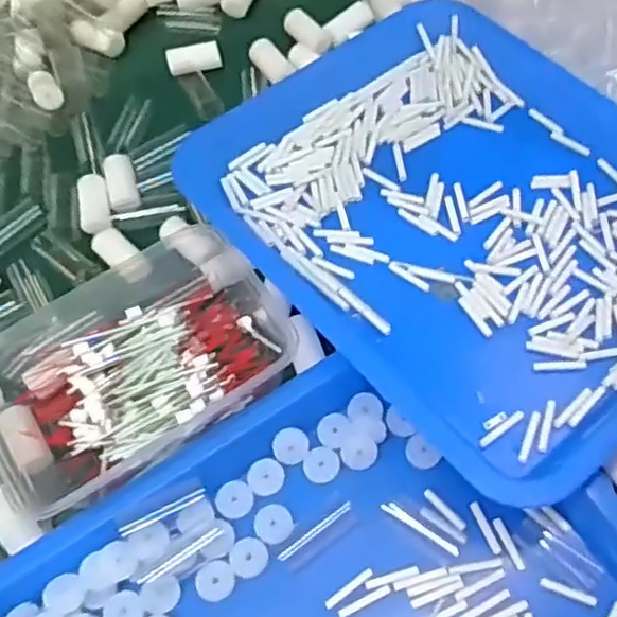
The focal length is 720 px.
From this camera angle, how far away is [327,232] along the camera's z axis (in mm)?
472

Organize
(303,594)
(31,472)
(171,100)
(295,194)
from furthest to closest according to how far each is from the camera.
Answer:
(171,100) → (295,194) → (31,472) → (303,594)

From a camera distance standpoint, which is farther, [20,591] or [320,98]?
[320,98]

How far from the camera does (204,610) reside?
15.71 inches

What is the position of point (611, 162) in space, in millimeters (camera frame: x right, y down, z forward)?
(209, -101, 477)

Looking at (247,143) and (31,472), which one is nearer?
(31,472)

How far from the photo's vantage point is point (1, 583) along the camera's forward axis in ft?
1.339

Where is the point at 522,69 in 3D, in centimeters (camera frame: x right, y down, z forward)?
(15.7, -17.6, 51.7)

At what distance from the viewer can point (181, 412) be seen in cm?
42.4

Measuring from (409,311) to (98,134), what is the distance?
0.955 ft

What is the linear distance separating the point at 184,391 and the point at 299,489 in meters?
0.087

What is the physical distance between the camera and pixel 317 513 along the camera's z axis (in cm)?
41.4

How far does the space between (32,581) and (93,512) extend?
4.5 cm

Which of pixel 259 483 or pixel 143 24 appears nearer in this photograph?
pixel 259 483

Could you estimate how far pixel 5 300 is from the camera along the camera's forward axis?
0.510 m

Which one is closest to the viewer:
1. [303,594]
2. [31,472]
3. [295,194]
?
[303,594]

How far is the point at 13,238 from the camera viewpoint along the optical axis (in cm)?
53.3

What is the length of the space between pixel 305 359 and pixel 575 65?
11.23 inches

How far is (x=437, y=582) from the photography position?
38.6 cm

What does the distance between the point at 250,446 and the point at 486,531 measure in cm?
14.5

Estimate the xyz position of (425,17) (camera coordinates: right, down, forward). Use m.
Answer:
(0.090, -0.222, 0.545)

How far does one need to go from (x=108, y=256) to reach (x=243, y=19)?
25.0 centimetres

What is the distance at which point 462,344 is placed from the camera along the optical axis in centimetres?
41.9
